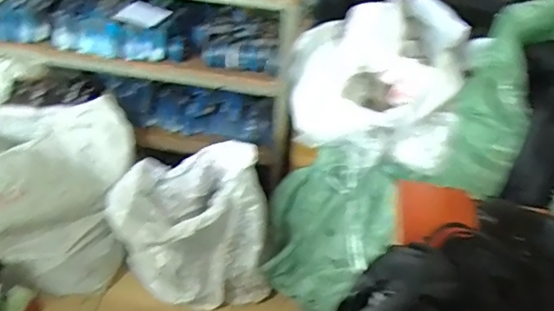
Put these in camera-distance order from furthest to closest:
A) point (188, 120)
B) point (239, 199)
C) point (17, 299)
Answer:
point (188, 120) > point (239, 199) > point (17, 299)

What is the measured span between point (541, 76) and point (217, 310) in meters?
1.265

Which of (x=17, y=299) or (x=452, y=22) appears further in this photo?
(x=452, y=22)

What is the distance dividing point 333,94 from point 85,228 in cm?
90.4

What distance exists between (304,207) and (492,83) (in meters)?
0.874

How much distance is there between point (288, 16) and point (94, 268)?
1.021m

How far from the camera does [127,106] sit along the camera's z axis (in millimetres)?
1797

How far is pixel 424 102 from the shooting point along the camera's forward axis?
142.5cm

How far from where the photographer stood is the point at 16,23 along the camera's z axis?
166.8 centimetres

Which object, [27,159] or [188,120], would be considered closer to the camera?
[27,159]

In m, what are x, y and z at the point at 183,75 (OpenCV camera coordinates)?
(-0.315, -0.270, 1.762)

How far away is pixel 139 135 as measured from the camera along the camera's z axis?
1.812 meters

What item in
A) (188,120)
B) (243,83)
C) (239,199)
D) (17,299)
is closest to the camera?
(17,299)

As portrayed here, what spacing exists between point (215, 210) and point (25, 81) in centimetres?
86.8

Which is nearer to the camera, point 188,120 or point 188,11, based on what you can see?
point 188,11

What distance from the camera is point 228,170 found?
5.161ft

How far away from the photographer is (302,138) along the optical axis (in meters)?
1.614

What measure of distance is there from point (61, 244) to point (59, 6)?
0.756 metres

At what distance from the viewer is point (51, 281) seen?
1.680 meters

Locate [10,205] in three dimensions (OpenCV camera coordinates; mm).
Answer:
(-786, 148, 1554)

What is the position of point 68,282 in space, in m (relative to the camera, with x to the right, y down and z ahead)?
(-0.672, 0.408, 1.706)

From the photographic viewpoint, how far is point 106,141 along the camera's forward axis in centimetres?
173.3

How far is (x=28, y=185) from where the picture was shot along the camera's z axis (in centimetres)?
159.5
